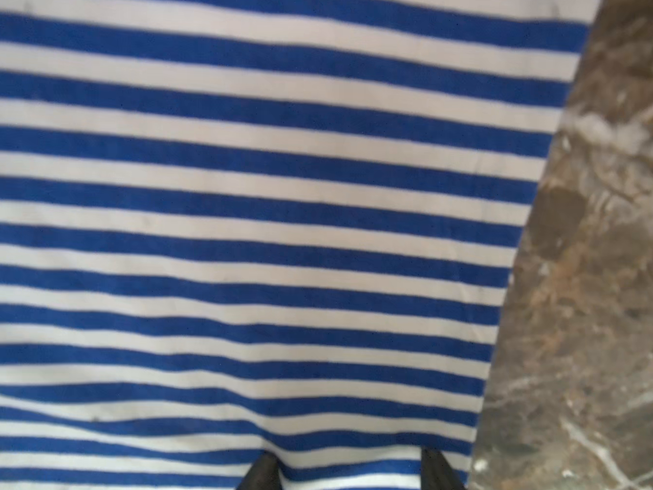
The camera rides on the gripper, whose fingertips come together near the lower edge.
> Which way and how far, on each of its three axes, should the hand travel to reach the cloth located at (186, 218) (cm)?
Left by 3.7 cm, then up by 6.7 cm, then forward by 0.8 cm
